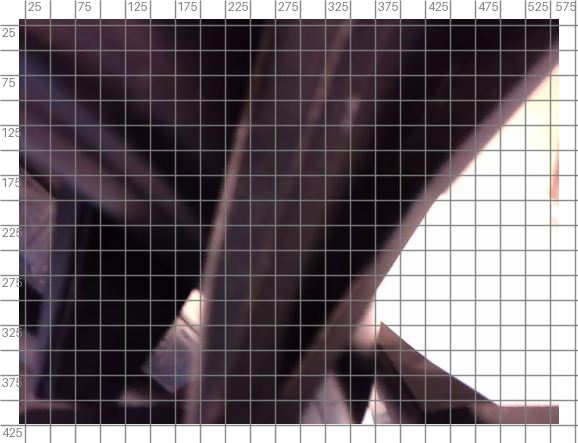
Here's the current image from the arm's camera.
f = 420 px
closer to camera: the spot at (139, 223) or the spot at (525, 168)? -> The closer one is the spot at (139, 223).
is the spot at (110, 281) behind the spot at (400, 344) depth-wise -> no
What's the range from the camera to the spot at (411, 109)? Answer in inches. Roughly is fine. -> The camera is 3 in from the spot at (411, 109).
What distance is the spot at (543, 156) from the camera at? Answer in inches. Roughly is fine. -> 80 in or so.
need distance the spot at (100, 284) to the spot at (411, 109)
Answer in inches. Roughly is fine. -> 2 in
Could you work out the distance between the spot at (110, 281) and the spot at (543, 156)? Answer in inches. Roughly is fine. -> About 93 in apart.
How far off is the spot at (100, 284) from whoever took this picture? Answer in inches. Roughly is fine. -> About 3 in from the camera.
